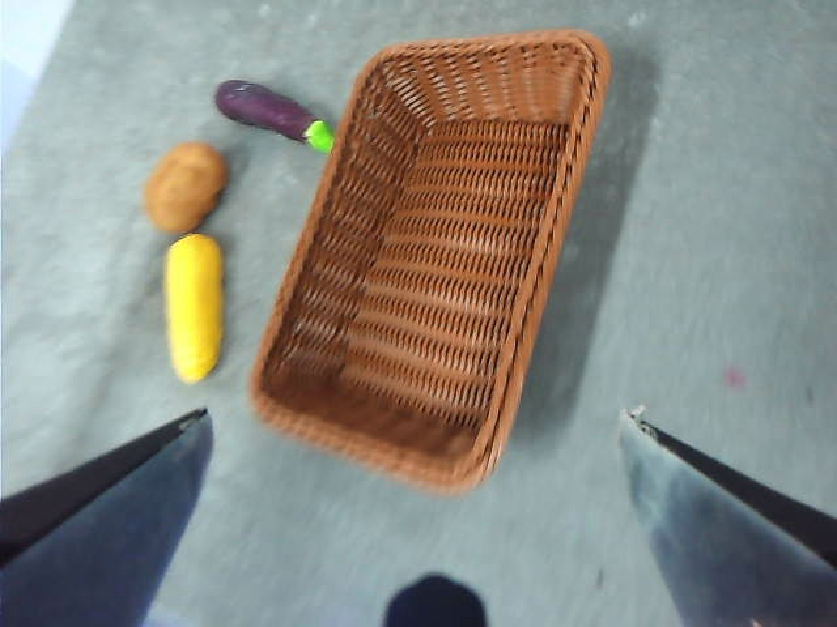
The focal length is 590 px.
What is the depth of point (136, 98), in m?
0.689
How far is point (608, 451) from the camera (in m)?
0.349
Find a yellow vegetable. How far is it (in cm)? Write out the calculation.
Position in the image: (192, 261)
Edges: (194, 234), (194, 382)
Size in the image = 382 - 234 = 148 px
Actual size: about 13.0 cm
Distance from the camera = focal length * actual size / size in the image = 590 * 13.0 / 148 = 51.8 cm
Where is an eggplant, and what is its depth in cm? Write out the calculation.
Position in the image: (249, 103)
Edges: (270, 130), (282, 95)
Size in the image = sqrt((282 - 270)^2 + (130 - 95)^2) = 37 px
Actual size: about 3.2 cm
Distance from the camera = focal length * actual size / size in the image = 590 * 3.2 / 37 = 51.0 cm
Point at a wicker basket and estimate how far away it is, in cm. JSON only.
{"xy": [396, 352], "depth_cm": 42.1}
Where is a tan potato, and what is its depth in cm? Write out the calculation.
Position in the image: (185, 186)
Edges: (153, 223), (215, 150)
Size in the image = sqrt((215 - 153)^2 + (223 - 150)^2) = 96 px
Actual size: about 8.8 cm
Distance from the camera = focal length * actual size / size in the image = 590 * 8.8 / 96 = 54.1 cm
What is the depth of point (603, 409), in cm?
35.7
